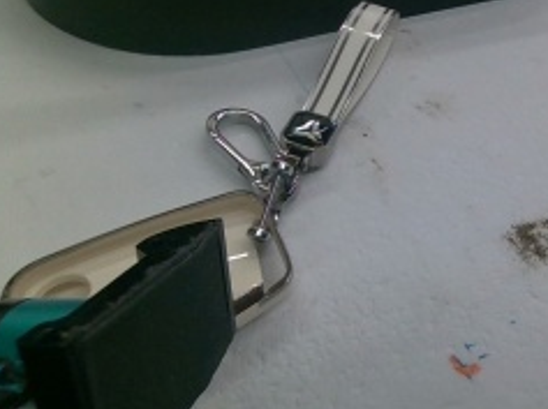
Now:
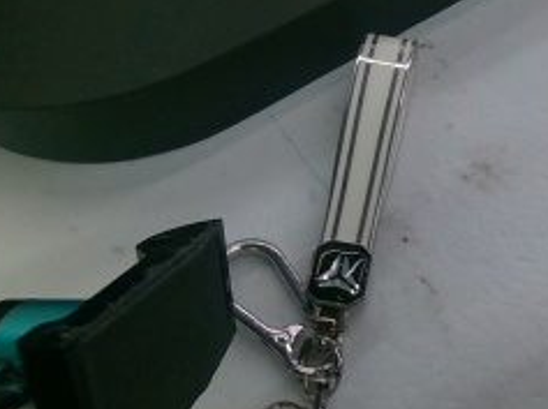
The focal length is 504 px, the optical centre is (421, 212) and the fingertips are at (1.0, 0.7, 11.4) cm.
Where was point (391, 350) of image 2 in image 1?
[339, 198]
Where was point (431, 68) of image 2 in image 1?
[406, 43]
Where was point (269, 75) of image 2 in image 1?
[283, 15]
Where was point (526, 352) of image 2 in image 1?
[445, 217]
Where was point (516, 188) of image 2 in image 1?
[458, 120]
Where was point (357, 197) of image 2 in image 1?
[333, 91]
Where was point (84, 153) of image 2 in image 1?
[114, 38]
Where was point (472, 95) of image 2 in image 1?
[435, 64]
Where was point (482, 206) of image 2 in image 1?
[429, 126]
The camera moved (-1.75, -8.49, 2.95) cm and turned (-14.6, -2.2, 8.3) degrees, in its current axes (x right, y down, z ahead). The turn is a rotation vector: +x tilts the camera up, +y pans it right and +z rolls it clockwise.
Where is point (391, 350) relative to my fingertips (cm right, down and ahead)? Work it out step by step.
In image 1: (339, 198)
Lens distortion: small
Without the rotation = (339, 198) rotated by (14.6, 2.2, -8.3) degrees = (345, 78)
Disparity in y = 78 - 350 = -272 px
Pixels from centre = 78 - 212 = -134 px
Depth = (focal length · move down - pixels from centre · move ahead) / disparity = (504 · (-8.49) - (-134) · 2.95) / (-272) = (-4278.96 - (-395.3)) / (-272) = -3883.66 / (-272) = 14.3 cm
Right of the camera = (x - centre x) · depth / focal length = (391 - 421) · 14.3 / 504 = -0.9 cm
Down from the camera = (y - centre y) · depth / focal length = (350 - 212) · 14.3 / 504 = 3.9 cm
From the fingertips = (right, down, depth) - fingertips = (-0.9, 3.9, 14.3) - (1.0, 0.7, 11.4) = (-1.9, 3.2, 2.9) cm
Would closing now pinch that exact spot? no
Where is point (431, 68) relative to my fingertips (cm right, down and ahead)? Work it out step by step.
In image 1: (406, 43)
Lens distortion: small
Without the rotation = (406, 43) rotated by (14.6, 2.2, -8.3) degrees = (387, -113)
Disparity in y = -113 - 68 = -181 px
Pixels from centre = -113 - 212 = -325 px
Depth = (focal length · move down - pixels from centre · move ahead) / disparity = (504 · (-8.49) - (-325) · 2.95) / (-181) = (-4278.96 - (-958.75)) / (-181) = -3320.21 / (-181) = 18.3 cm
Right of the camera = (x - centre x) · depth / focal length = (431 - 421) · 18.3 / 504 = 0.4 cm
Down from the camera = (y - centre y) · depth / focal length = (68 - 212) · 18.3 / 504 = -5.2 cm
From the fingertips = (right, down, depth) - fingertips = (0.4, -5.2, 18.3) - (1.0, 0.7, 11.4) = (-0.6, -5.9, 6.9) cm
Would closing now pinch that exact spot? no
